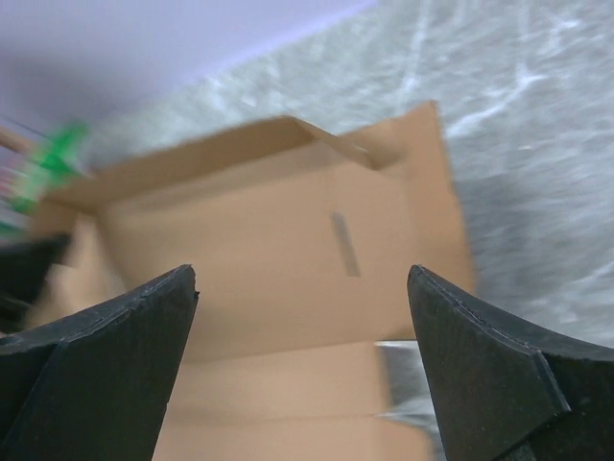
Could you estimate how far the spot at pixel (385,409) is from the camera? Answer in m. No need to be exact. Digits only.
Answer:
0.31
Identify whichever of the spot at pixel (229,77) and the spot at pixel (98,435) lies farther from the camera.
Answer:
spot at pixel (229,77)
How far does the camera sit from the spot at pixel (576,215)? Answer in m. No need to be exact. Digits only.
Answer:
0.30
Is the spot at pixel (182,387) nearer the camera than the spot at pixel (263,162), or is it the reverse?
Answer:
spot at pixel (263,162)
